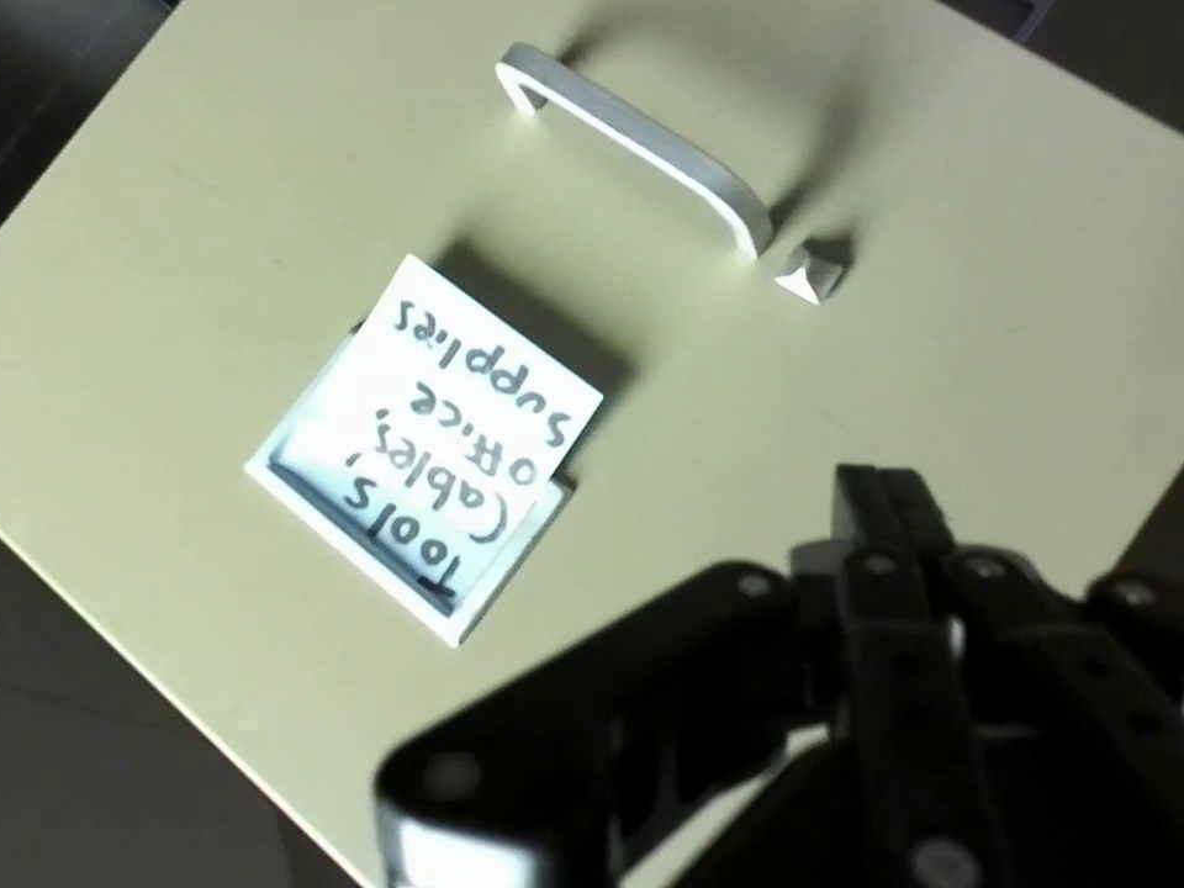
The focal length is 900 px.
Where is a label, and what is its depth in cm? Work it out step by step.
Location: (444, 419)
Edges: (354, 539), (508, 328)
Apparent span = sqrt((508 - 354)^2 + (539 - 328)^2) = 261 px
Actual span ≈ 7.7 cm
Distance = focal length * actual span / apparent span = 900 * 7.7 / 261 = 26.6 cm
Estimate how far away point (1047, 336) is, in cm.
25.7
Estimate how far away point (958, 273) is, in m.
0.264
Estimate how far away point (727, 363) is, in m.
0.267
